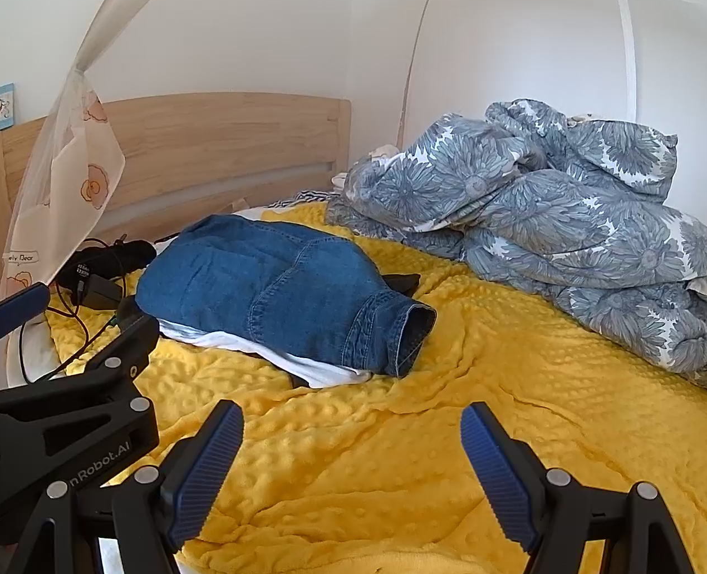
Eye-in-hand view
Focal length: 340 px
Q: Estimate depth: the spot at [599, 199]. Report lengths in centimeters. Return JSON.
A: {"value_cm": 41.1}
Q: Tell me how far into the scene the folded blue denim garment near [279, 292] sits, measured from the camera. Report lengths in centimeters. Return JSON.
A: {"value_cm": 37.2}
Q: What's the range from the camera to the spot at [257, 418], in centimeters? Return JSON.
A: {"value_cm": 28.9}
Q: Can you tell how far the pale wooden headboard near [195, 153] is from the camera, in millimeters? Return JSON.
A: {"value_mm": 891}
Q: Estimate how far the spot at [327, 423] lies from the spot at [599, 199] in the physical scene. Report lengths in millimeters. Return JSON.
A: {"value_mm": 493}
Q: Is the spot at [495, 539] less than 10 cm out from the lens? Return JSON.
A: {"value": false}
